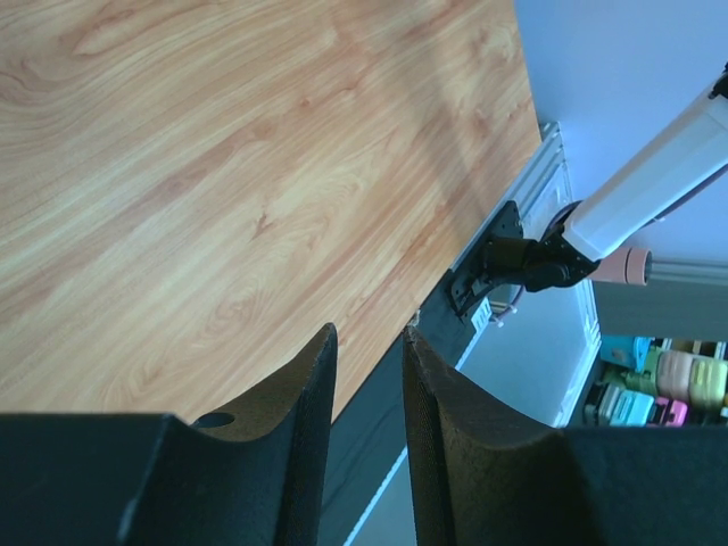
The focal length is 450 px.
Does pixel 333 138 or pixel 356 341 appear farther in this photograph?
pixel 356 341

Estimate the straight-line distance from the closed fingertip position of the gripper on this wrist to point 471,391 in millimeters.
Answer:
62

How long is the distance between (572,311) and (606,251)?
454mm

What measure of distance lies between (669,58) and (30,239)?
753 millimetres

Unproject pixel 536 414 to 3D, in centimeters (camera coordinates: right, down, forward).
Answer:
(30.4, 25.5, 81.5)

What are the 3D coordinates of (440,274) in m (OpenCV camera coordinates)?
(0.085, -0.002, 0.550)

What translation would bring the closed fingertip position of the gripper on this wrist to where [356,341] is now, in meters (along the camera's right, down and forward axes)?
(-0.014, 0.046, 0.303)

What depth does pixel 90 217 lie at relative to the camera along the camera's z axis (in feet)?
0.878

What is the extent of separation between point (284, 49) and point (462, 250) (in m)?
0.330

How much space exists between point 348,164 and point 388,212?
0.241 ft

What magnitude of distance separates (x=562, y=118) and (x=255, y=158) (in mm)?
602

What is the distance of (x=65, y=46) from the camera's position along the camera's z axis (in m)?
0.250

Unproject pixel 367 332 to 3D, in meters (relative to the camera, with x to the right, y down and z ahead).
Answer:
(-0.004, 0.059, 0.464)

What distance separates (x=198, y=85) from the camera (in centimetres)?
30.6

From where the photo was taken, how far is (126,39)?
271 mm

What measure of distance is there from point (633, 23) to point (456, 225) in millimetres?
377

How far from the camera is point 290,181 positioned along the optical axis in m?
0.372

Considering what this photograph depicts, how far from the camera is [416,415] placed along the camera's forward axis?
98mm

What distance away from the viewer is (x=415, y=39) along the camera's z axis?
0.469 metres

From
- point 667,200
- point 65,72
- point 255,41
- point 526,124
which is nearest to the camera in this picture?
point 65,72

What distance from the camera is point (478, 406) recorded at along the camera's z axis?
0.082 m

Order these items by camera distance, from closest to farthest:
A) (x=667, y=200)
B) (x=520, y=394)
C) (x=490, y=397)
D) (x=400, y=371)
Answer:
1. (x=490, y=397)
2. (x=667, y=200)
3. (x=400, y=371)
4. (x=520, y=394)

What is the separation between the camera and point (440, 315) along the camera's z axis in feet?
1.822

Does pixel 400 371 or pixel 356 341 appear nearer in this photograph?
pixel 356 341

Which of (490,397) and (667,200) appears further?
(667,200)

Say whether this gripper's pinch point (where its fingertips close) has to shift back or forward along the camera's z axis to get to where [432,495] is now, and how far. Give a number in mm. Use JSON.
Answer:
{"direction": "back", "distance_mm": 75}

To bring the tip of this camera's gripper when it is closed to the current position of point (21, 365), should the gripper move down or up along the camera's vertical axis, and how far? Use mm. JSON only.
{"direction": "down", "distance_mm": 31}
